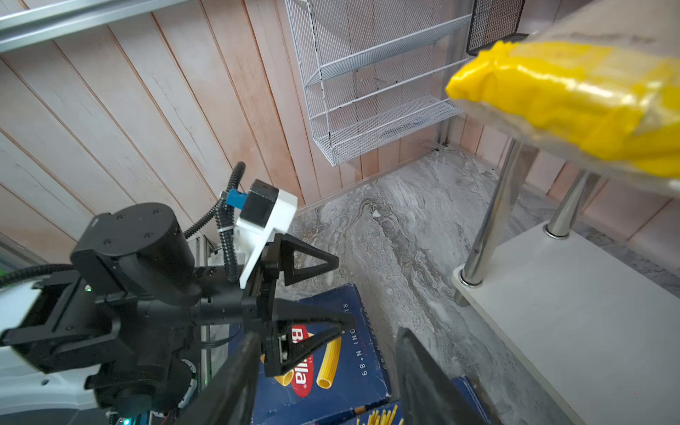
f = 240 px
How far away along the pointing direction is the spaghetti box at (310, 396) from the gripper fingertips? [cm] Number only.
9.6
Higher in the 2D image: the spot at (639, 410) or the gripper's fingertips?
the gripper's fingertips
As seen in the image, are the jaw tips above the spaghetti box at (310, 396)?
yes
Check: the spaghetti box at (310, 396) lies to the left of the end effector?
yes
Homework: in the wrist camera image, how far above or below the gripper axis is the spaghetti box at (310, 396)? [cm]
22.6 down
